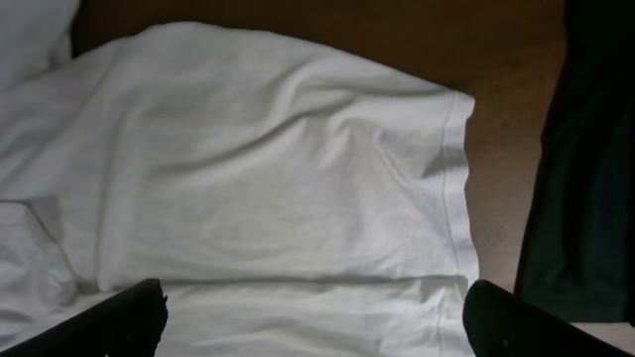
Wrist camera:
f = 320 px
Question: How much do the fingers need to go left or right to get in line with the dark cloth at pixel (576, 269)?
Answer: right by 0.236 m

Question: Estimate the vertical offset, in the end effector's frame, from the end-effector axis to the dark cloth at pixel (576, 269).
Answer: down by 0.123 m

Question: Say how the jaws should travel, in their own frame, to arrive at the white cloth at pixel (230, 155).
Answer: left by 0.085 m; down by 0.042 m; forward by 0.229 m

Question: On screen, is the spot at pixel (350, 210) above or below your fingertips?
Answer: above

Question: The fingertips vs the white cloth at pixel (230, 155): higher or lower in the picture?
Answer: lower

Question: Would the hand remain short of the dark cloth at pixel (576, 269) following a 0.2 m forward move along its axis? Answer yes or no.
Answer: no

